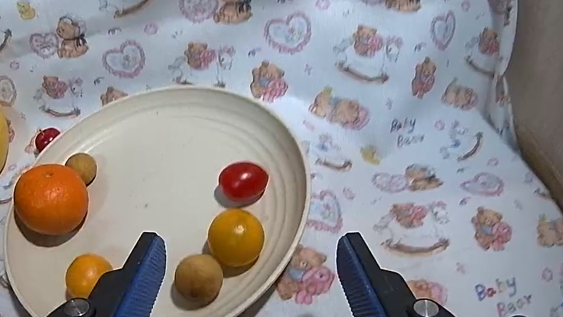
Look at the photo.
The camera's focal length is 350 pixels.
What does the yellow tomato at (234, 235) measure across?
2.8 centimetres or so.
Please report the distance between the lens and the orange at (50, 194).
Looks like 17.9 centimetres.
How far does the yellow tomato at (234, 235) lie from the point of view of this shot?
16.5 centimetres from the camera.
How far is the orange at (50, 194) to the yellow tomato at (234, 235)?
About 11.1 centimetres, straight-line.
